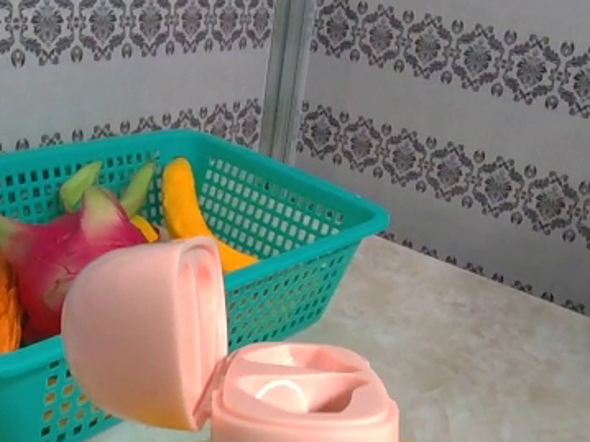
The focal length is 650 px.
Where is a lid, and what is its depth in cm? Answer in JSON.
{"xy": [145, 313], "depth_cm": 7.3}
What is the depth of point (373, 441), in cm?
6.3
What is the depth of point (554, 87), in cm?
66.6
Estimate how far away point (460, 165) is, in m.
0.748
